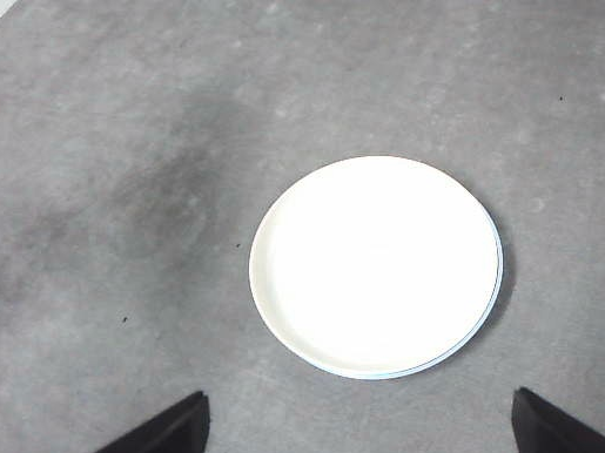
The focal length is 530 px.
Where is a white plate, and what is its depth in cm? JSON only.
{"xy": [376, 257], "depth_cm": 46.6}
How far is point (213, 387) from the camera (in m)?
0.44
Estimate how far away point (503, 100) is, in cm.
52.5
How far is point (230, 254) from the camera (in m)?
0.50
